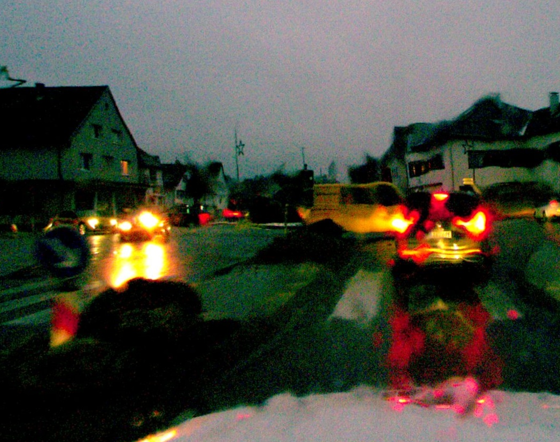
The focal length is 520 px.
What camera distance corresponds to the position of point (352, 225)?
58.3 ft

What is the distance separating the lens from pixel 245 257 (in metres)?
14.3

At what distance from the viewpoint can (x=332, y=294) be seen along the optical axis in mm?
8225

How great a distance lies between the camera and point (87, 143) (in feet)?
162

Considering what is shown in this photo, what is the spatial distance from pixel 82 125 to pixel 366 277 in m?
44.0

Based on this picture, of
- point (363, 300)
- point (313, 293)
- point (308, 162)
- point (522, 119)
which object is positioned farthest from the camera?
point (522, 119)

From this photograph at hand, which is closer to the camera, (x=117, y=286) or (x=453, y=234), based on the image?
(x=117, y=286)

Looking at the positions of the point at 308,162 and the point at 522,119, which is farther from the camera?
the point at 522,119

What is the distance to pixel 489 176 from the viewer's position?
45.2m

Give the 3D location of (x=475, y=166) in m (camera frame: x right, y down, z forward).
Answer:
(18.11, -4.89, 45.28)

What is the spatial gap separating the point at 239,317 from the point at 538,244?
1111 cm

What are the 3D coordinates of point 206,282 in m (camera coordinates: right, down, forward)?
(-1.25, 1.12, 10.49)

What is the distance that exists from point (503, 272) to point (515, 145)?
4055cm

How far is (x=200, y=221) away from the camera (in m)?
39.9

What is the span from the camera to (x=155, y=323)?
4.93 meters

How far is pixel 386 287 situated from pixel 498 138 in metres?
41.5

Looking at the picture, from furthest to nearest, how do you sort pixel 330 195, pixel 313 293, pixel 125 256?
pixel 330 195 → pixel 313 293 → pixel 125 256

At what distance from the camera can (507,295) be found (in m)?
7.38

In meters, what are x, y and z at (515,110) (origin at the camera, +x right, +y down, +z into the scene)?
(24.89, -11.61, 50.62)

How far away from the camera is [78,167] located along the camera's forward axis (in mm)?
48392

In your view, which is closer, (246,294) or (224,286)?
(246,294)

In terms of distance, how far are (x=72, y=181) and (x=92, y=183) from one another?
7.41 ft

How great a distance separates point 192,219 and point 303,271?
29.8 meters
